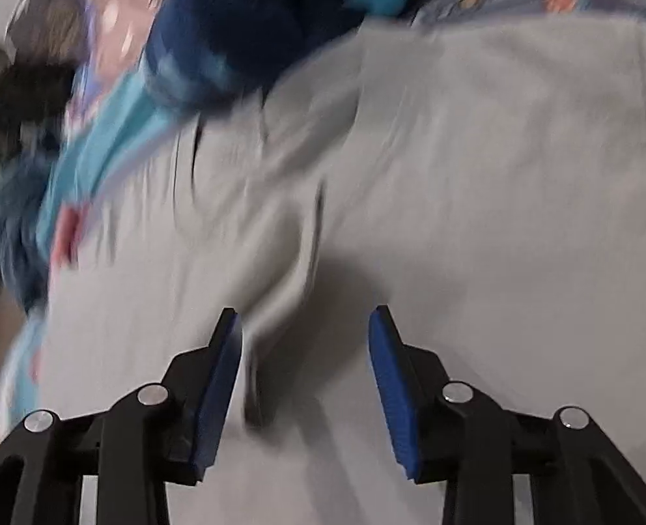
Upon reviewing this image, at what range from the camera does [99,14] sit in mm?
775

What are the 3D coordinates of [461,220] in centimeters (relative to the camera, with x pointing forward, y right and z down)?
(13.0, 4.7, -1.3)

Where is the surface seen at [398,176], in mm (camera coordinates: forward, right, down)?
(151, 29, -33)

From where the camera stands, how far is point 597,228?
0.099m

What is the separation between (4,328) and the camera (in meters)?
3.045

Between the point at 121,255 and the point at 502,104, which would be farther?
the point at 121,255

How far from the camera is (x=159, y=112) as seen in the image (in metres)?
0.473

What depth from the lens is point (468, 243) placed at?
0.125 meters

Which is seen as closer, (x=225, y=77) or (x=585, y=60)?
(x=585, y=60)

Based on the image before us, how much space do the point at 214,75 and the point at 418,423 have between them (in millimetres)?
187

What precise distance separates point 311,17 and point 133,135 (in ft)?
1.521

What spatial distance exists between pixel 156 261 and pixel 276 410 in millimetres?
138

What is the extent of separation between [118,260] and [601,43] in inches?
12.50

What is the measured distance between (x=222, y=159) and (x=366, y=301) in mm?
135

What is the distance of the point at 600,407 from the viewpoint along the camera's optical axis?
8.5 cm

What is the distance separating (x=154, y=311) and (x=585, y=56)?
24.8 centimetres

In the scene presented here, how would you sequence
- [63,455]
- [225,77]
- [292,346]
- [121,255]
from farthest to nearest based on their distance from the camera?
[121,255] → [225,77] → [292,346] → [63,455]

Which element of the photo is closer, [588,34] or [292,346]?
[588,34]

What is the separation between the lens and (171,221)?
0.794 feet

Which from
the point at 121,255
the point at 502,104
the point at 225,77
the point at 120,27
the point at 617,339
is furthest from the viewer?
the point at 120,27

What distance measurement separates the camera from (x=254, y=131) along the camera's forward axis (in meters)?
0.203

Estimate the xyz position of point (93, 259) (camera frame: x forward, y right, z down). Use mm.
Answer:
(308, -198, 2)

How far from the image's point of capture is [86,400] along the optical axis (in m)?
0.251
